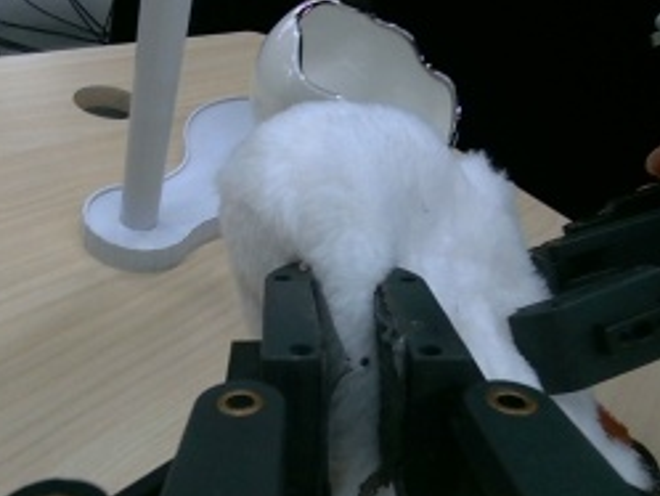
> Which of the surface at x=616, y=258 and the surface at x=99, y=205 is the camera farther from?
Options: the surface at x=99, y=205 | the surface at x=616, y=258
the surface at x=99, y=205
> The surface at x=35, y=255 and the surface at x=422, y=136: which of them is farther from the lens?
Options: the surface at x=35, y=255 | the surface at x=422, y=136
the surface at x=35, y=255
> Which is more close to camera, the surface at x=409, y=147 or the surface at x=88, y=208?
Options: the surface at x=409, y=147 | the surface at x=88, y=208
the surface at x=409, y=147
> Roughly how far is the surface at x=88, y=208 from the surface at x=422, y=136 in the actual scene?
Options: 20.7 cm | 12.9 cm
20.7 cm
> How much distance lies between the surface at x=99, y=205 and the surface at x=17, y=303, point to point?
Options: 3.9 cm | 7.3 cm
7.3 cm
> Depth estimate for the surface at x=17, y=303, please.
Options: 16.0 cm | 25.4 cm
25.4 cm
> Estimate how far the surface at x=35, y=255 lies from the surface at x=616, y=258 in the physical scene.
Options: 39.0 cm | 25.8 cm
25.8 cm
